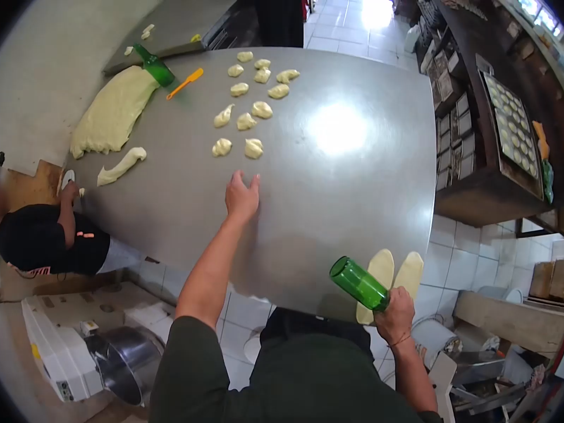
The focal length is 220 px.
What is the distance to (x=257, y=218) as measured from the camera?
23.90 inches

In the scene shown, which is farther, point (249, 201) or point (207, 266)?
point (249, 201)

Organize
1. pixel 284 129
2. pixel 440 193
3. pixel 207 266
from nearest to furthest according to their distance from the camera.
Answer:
pixel 207 266 → pixel 284 129 → pixel 440 193

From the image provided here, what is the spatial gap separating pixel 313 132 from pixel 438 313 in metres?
1.483

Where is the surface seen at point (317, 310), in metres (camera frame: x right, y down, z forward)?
(0.097, 0.276, 0.553)

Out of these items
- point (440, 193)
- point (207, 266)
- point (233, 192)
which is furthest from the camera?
point (440, 193)

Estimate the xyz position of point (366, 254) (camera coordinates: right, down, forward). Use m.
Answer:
(0.222, 0.113, 0.535)

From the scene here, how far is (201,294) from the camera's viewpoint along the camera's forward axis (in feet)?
1.188

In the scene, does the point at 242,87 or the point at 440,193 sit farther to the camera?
the point at 440,193

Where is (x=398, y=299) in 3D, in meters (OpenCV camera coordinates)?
(0.246, 0.188, 0.386)

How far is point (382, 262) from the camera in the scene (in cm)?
50.9

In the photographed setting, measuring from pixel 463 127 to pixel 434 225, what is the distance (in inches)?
29.23

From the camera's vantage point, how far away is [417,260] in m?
0.492

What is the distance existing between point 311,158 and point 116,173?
76.9cm

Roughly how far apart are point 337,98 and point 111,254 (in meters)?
1.227

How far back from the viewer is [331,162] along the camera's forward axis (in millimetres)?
578

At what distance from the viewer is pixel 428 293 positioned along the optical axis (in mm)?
1204

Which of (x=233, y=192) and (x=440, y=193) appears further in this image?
(x=440, y=193)

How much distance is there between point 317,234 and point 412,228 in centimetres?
27.1

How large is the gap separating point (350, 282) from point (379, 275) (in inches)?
6.54

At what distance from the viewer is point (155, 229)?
0.823 m

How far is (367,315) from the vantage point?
0.494 m

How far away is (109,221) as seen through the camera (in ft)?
2.541
